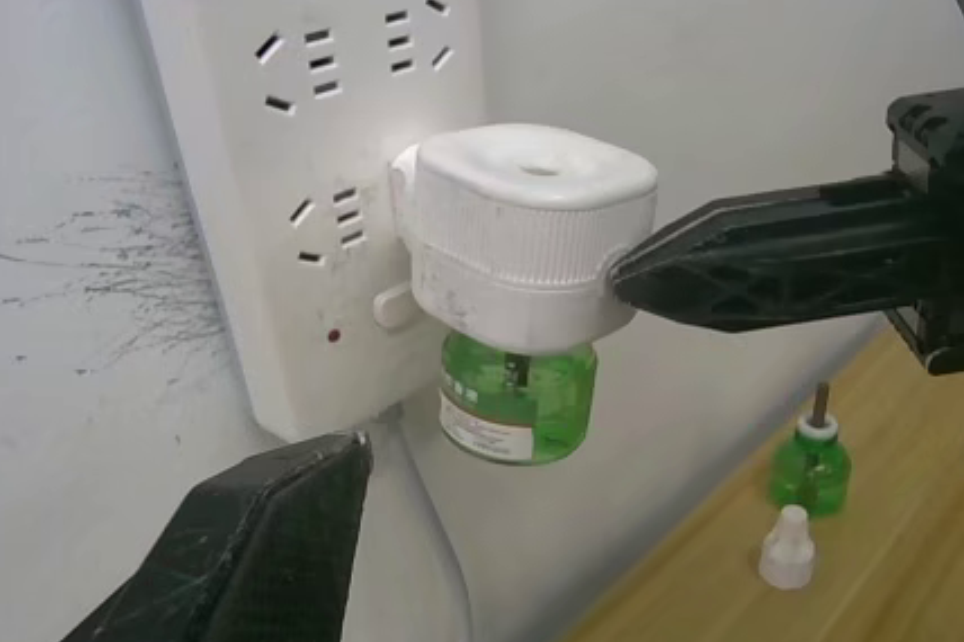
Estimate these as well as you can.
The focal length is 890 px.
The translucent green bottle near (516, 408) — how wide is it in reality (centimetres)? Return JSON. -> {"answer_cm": 3.8}
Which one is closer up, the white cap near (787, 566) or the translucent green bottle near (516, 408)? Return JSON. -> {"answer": "translucent green bottle"}
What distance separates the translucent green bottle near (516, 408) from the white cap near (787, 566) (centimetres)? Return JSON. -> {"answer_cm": 20.8}
